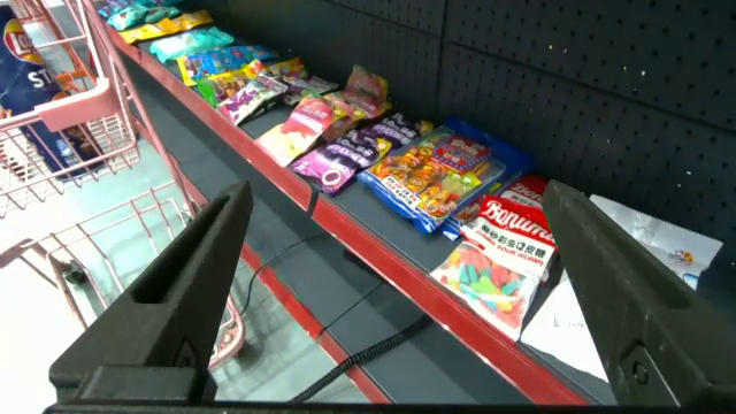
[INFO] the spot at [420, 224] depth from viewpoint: 53.0cm
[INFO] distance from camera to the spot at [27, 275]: 121.6cm
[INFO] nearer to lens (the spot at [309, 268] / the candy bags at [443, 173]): the candy bags at [443, 173]
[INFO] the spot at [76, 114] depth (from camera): 42.5cm
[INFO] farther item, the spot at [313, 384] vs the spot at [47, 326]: the spot at [47, 326]
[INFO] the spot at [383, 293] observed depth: 94.3cm
